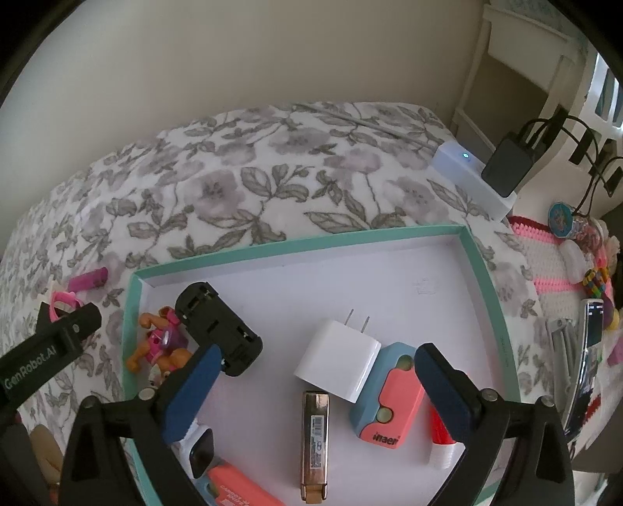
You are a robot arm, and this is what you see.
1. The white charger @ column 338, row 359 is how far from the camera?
The distance from the camera to the white charger @ column 338, row 359 is 14 cm.
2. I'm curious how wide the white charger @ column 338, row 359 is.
The width across the white charger @ column 338, row 359 works out to 4 cm.
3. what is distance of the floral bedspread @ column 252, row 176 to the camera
The depth of the floral bedspread @ column 252, row 176 is 24 cm.
